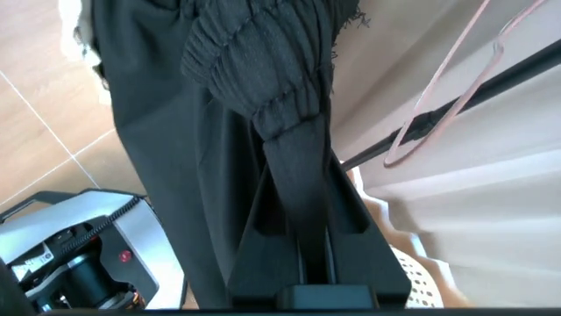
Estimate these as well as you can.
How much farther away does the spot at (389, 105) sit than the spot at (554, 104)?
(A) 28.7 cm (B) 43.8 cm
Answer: A
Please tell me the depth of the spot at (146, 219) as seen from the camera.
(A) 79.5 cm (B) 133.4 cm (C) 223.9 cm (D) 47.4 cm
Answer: A
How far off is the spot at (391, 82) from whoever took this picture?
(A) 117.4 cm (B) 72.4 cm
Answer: B
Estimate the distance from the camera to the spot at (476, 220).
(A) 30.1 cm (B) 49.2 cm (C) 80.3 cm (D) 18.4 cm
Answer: C
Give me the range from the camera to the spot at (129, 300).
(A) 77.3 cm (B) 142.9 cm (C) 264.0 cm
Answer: A
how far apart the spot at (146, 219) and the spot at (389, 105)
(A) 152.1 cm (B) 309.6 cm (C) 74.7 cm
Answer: C
